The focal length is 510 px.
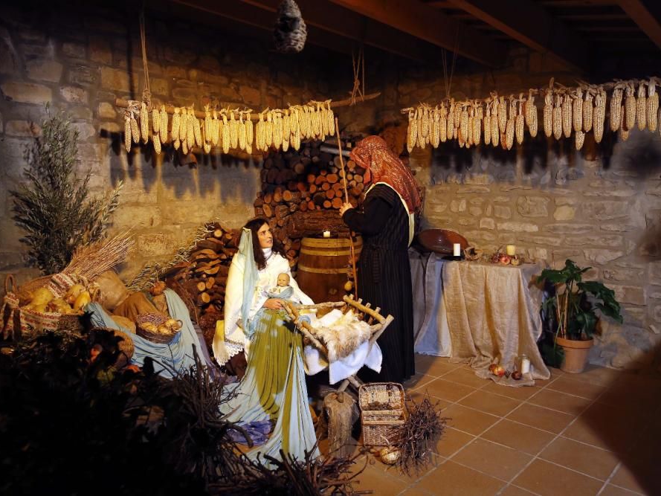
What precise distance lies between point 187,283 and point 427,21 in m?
2.95

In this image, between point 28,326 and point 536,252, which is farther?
point 536,252

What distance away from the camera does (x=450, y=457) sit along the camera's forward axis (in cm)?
316

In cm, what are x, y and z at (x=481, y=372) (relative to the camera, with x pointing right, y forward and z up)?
(133, 456, -109)

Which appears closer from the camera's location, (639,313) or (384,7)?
(384,7)

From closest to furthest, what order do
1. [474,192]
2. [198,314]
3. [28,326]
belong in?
[28,326], [198,314], [474,192]

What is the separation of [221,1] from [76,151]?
1.70m

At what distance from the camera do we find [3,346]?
3.13 meters

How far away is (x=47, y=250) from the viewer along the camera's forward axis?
3.88 meters

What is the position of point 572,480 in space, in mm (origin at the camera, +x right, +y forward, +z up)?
(1360, 2932, -1307)

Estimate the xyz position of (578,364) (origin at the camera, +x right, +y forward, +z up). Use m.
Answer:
(2.17, 4.56, -1.02)

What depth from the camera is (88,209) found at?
4.09 m

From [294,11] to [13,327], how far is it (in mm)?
2569

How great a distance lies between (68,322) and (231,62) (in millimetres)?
3299

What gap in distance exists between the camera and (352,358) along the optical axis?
3.27 m

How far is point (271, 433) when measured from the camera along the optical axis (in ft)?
10.4

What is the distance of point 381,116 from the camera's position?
6160mm

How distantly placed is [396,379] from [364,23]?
10.0ft

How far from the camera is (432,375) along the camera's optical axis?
4541 mm

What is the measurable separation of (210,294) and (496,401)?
102 inches

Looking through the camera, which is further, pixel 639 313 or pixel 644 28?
pixel 639 313

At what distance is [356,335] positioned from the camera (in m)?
3.19

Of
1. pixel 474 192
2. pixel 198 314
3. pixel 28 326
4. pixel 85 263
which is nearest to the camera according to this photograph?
pixel 28 326
